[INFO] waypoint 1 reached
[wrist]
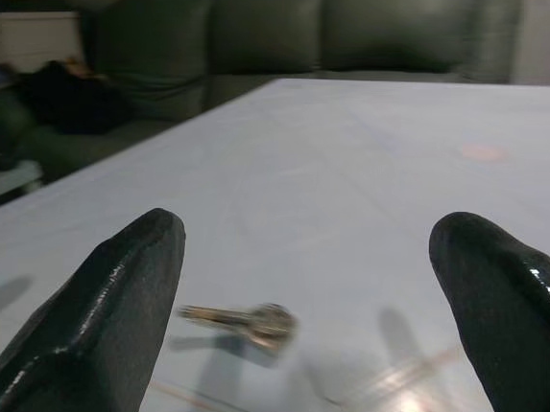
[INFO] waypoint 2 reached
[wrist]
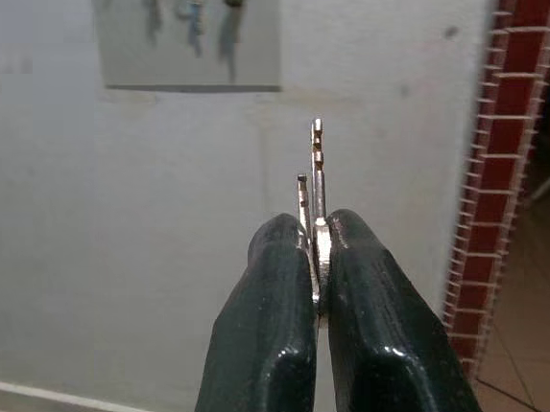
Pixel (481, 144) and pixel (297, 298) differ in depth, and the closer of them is pixel (297, 298).
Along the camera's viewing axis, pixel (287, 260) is 73 millimeters out.
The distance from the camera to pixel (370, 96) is 552 millimeters.
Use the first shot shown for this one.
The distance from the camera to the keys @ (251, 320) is 184 millimeters.
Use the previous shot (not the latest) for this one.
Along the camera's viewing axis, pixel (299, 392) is 163 millimeters out.
